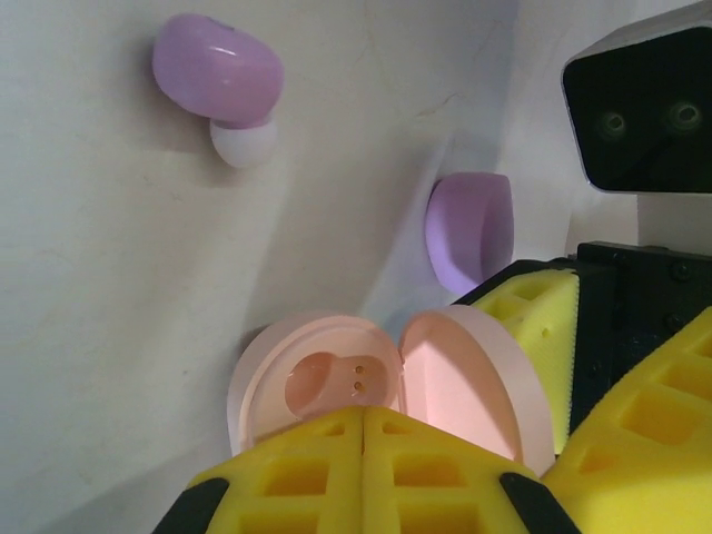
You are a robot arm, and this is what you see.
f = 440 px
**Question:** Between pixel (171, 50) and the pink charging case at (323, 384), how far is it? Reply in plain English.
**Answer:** Straight-line distance, the pink charging case at (323, 384) to pixel (171, 50): 0.073 m.

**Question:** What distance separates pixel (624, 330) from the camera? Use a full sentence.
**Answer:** Pixel (624, 330) has a depth from the camera of 0.136 m.

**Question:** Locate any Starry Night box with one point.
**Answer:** I can't see the Starry Night box here.

